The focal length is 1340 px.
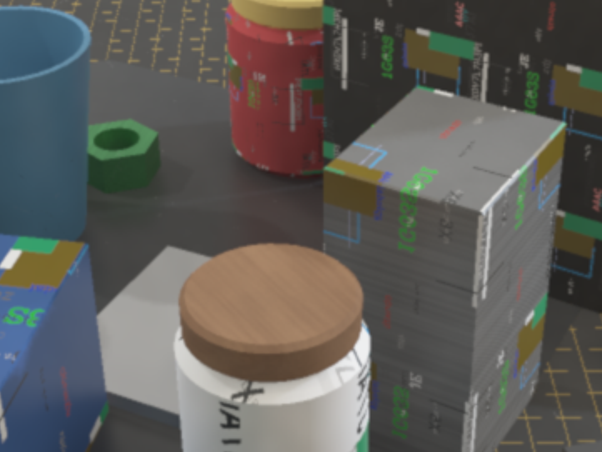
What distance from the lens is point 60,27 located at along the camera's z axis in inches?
25.29

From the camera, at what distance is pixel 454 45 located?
0.57 meters

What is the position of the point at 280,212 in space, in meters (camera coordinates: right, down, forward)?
(-0.010, -0.007, 0.676)

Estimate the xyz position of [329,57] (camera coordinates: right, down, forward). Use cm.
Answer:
(1.3, -7.7, 61.5)

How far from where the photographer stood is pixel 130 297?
0.60 m

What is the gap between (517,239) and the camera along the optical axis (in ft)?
1.56

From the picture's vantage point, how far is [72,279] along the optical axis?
1.609 feet

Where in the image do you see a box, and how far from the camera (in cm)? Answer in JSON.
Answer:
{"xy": [447, 274], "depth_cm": 45.5}

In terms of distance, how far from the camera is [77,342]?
50.2 cm

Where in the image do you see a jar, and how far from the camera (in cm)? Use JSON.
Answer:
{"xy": [274, 416], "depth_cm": 41.5}

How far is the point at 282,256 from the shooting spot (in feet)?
1.46

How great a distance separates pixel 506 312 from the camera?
0.49 m
